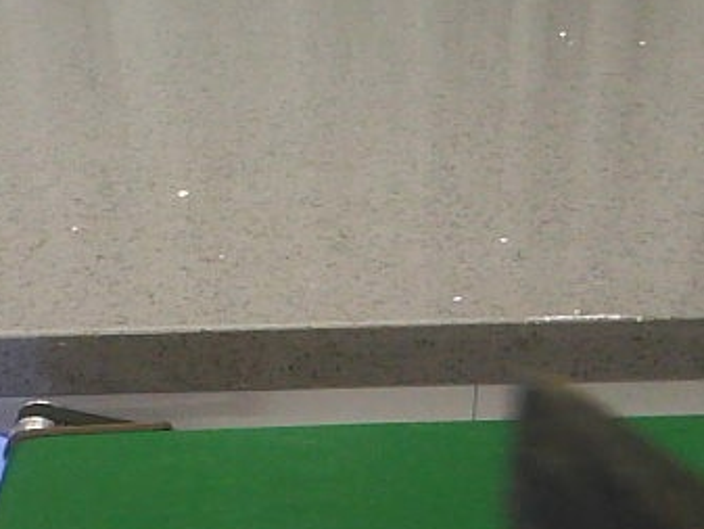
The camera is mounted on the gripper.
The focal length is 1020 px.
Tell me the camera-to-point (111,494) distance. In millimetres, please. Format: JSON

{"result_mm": 457}

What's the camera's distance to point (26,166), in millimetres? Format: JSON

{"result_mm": 698}

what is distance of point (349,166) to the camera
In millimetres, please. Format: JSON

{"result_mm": 691}

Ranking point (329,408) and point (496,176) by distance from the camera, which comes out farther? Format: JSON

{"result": "point (496,176)"}

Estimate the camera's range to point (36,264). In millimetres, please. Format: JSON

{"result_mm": 582}

